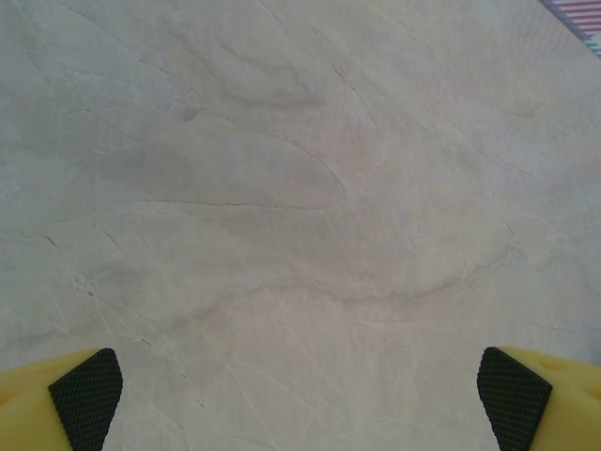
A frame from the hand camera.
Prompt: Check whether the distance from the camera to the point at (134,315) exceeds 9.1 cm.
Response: Yes.

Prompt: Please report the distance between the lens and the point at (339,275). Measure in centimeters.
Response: Its depth is about 21.8 cm.

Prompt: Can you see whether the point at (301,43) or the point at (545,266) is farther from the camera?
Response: Looks like the point at (545,266).

